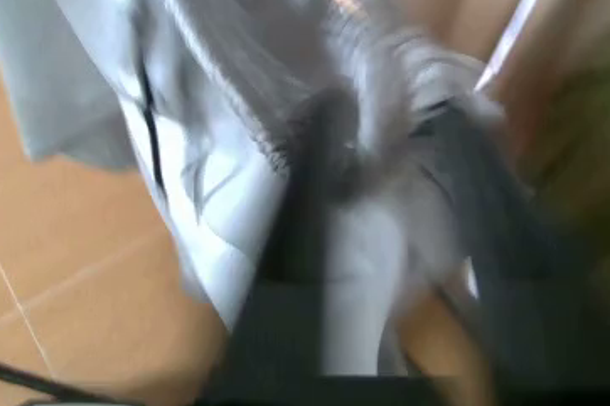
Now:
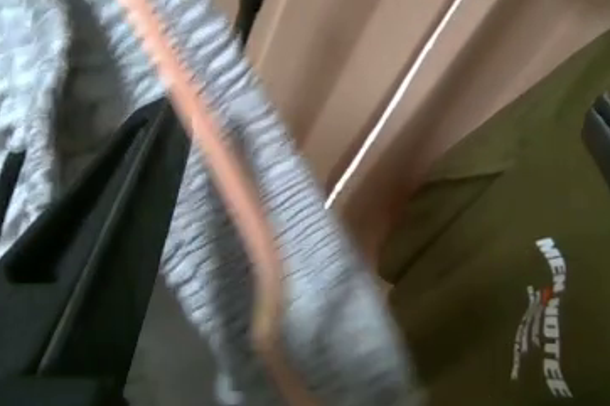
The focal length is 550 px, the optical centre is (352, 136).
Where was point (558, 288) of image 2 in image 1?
out of view
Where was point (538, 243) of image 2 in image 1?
out of view
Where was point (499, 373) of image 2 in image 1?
out of view
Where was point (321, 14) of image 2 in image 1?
out of view
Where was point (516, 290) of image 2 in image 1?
out of view
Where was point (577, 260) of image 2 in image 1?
out of view
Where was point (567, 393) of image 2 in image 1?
out of view
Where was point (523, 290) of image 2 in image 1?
out of view
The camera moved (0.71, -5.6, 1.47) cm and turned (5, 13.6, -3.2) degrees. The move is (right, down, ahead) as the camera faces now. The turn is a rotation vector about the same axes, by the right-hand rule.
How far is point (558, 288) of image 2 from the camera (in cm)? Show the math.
Same point in image 1: out of view, so can't triangulate
Depth by eye ≈ 44.4 cm
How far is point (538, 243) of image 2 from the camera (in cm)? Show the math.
Same point in image 1: out of view, so can't triangulate
Depth by eye ≈ 47.5 cm
